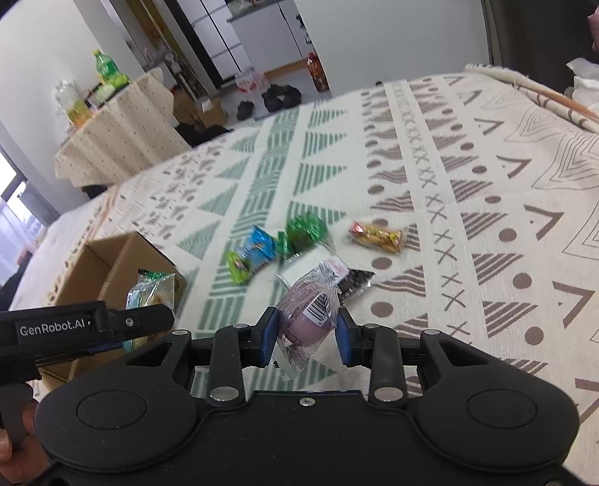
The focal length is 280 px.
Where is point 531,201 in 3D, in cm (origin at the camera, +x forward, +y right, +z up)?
(20.3, 21.7, 4.2)

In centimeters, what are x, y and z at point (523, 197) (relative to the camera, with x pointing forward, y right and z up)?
(21.0, 21.1, 4.7)

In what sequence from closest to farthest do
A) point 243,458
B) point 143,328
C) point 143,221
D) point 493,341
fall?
point 243,458 < point 143,328 < point 493,341 < point 143,221

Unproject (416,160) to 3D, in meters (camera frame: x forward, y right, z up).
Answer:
(0.301, 0.128, 0.099)

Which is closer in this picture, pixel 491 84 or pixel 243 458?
pixel 243 458

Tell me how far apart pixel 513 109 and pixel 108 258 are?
23.36 inches

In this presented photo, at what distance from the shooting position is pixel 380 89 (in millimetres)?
445

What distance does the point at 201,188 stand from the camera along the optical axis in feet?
1.556

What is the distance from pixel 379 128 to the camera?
36.8 cm

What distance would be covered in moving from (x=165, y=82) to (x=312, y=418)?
326.1 cm

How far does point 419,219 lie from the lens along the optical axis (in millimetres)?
254

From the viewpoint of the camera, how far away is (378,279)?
23.3cm

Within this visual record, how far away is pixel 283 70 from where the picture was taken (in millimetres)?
2274

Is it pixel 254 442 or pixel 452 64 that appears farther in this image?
pixel 452 64

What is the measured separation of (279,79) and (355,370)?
2.606 m

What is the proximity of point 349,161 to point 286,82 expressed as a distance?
2175 millimetres

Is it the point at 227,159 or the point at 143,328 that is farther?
the point at 227,159

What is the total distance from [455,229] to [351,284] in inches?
4.41

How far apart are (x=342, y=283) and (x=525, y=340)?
150mm

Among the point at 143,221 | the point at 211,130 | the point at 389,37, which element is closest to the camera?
the point at 143,221

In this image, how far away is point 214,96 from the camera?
2697mm

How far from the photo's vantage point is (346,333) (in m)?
0.099

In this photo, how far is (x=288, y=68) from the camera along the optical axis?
225.9cm
